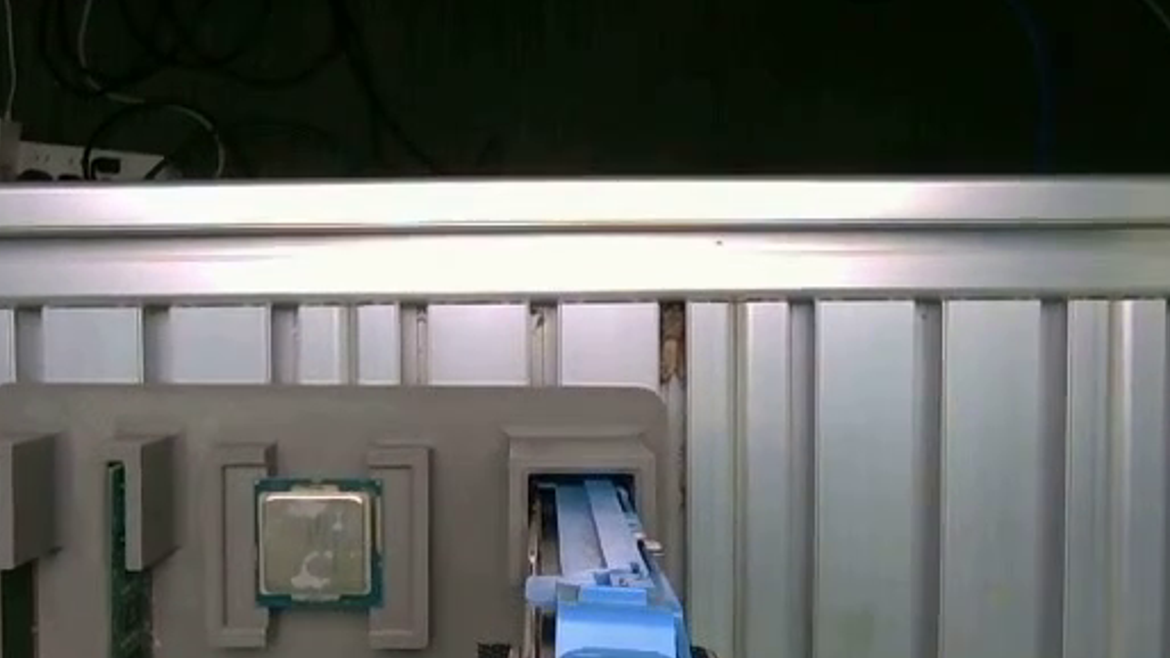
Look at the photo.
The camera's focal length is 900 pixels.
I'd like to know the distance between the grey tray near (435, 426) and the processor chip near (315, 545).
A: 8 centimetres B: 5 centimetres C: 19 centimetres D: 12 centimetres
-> B
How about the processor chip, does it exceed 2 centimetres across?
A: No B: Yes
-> B
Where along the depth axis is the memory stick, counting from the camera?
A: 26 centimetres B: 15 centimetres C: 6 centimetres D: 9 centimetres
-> A
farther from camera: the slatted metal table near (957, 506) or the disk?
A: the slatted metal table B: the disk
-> A
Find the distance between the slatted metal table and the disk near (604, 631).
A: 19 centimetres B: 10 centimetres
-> A
